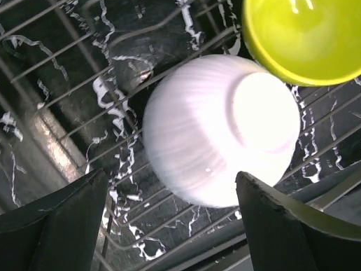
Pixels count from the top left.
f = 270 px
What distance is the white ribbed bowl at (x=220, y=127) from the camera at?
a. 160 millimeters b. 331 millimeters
a
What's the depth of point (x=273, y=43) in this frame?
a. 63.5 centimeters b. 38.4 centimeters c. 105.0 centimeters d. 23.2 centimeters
d
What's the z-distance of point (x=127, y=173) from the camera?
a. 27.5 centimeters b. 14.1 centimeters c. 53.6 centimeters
a
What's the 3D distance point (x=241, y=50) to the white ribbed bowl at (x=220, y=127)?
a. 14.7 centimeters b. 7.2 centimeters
a
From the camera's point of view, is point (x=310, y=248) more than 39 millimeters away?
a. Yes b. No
a
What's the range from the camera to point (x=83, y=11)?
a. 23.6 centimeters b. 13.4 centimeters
a
